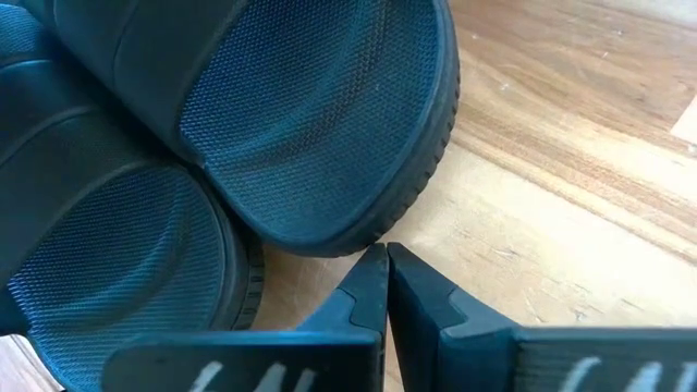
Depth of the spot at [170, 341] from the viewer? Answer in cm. 3.5 centimetres.
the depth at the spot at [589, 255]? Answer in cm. 10.7 centimetres.
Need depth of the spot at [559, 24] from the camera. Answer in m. 0.119 metres.
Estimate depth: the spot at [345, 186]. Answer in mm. 100 millimetres.
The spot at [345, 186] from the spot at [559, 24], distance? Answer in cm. 9.3 centimetres.
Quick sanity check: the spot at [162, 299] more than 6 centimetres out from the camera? Yep.
